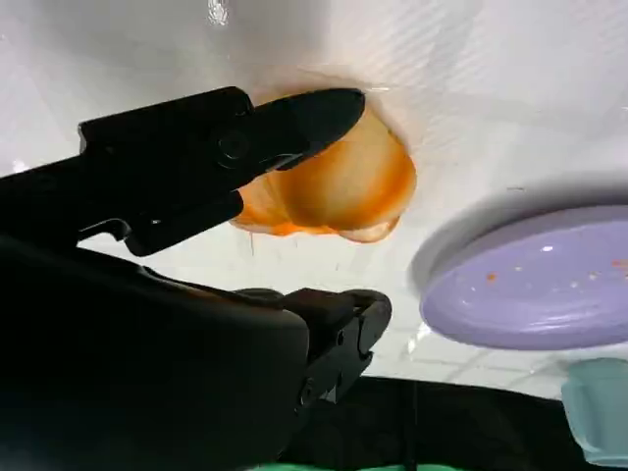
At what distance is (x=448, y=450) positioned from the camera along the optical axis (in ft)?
2.22

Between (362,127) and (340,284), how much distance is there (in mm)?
176

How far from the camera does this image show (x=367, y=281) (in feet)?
1.03

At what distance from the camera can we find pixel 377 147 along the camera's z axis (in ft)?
0.56

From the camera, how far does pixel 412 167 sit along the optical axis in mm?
182

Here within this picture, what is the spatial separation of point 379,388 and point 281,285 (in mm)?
474

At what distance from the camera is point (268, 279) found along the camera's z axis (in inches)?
12.71

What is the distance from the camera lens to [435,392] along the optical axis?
0.71m

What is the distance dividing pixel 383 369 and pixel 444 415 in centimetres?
27.5

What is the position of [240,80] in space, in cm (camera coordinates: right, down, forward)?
(-3.3, -7.1, 17.2)

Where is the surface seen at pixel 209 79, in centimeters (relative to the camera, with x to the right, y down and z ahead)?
(-4.7, -7.2, 17.3)

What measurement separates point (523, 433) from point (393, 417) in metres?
0.23

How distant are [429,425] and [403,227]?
573 millimetres

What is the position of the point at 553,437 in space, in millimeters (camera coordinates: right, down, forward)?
(429, 355, 680)

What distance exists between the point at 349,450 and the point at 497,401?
0.938 ft

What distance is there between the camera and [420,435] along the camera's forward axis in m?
0.68

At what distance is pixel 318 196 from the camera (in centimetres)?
16.9

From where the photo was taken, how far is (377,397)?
70.5cm

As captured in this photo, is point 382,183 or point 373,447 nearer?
point 382,183
